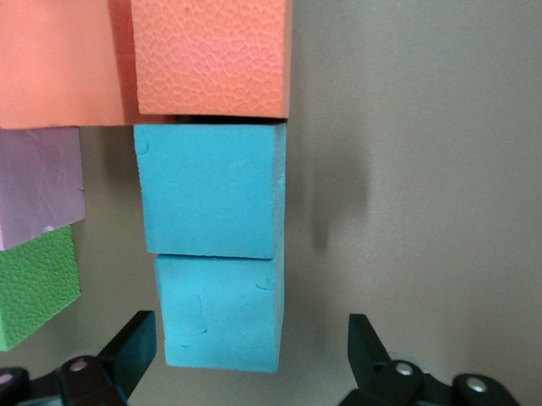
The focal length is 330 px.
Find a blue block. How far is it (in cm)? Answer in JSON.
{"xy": [212, 178], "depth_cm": 14.0}
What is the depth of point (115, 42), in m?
0.13
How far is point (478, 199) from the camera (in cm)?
18.8
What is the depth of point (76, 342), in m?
0.25
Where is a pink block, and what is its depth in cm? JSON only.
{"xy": [42, 199], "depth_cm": 18.0}
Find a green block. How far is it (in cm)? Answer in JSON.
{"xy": [38, 270], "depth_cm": 19.5}
